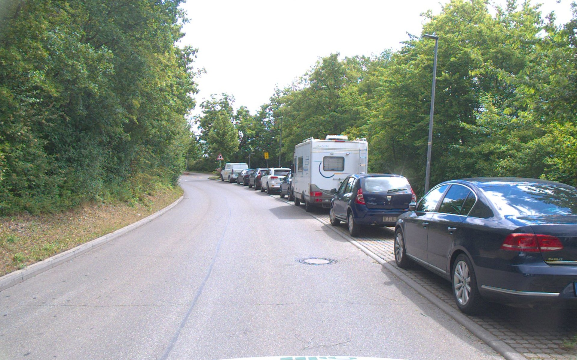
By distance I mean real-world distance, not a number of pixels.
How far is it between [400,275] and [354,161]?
36.4 ft

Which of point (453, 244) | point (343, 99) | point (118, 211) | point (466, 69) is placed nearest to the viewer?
point (453, 244)

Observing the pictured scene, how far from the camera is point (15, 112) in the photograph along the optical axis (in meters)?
9.77

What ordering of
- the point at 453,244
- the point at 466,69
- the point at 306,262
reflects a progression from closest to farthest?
the point at 453,244, the point at 306,262, the point at 466,69

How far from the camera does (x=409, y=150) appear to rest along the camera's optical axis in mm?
25289

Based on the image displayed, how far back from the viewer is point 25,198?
1065cm

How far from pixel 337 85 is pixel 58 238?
36.6 m

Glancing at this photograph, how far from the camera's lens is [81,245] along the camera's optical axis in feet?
31.4

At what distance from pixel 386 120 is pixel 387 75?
4.54 m

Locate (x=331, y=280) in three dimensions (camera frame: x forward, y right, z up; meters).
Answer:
(7.22, 0.57, -1.47)

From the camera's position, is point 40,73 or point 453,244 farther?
point 40,73

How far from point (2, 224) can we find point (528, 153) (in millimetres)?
13193

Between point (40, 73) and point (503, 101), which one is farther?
point (503, 101)

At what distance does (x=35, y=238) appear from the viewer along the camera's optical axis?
8.96m

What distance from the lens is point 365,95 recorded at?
39.4 m

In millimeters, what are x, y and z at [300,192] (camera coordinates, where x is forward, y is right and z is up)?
(20844, 336, -624)

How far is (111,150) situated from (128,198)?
5.82ft

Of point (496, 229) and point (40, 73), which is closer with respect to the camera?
point (496, 229)

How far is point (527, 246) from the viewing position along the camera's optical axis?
4.57 m

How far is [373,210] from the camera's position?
38.6ft

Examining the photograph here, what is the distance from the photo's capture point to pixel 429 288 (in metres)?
6.55

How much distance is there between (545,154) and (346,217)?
578cm

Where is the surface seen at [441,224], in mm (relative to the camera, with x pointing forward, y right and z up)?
(6410, 1955, -595)
